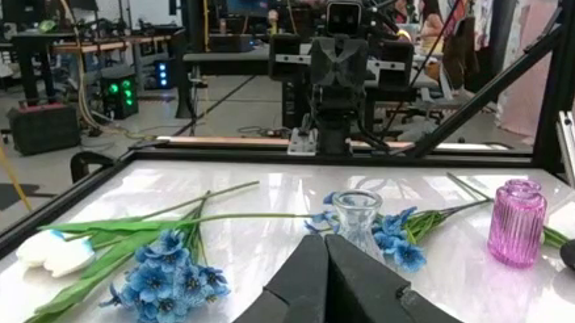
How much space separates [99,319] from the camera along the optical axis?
358mm

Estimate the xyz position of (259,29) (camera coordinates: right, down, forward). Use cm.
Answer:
(-11.3, -52.2, 172.6)

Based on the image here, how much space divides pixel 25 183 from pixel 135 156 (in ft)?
9.44

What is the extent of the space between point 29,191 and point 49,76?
1631mm

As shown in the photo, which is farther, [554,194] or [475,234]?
[554,194]

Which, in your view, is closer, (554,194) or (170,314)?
(170,314)

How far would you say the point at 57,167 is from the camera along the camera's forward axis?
3.44 metres

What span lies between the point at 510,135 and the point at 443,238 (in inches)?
170.80

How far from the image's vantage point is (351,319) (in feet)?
0.25

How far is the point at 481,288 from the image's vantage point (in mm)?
400

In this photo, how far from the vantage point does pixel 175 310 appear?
341 mm

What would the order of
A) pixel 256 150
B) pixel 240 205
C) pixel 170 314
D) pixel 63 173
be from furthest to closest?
pixel 63 173, pixel 256 150, pixel 240 205, pixel 170 314

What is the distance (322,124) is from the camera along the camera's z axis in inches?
29.74

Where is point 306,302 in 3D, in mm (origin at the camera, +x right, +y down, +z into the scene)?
(3, 23, 69)

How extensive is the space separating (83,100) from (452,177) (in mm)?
4478

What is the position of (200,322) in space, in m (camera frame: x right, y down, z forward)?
(-0.075, 0.138, 0.356)

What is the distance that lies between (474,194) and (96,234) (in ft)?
1.68

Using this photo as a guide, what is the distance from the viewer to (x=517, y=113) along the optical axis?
4259 mm

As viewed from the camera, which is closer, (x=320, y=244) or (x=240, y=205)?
(x=320, y=244)

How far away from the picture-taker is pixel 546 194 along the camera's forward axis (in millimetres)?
619

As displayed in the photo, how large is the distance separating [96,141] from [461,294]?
4187 millimetres

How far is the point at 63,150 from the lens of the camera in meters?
3.86

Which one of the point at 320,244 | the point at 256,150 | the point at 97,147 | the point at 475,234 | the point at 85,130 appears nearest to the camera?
the point at 320,244
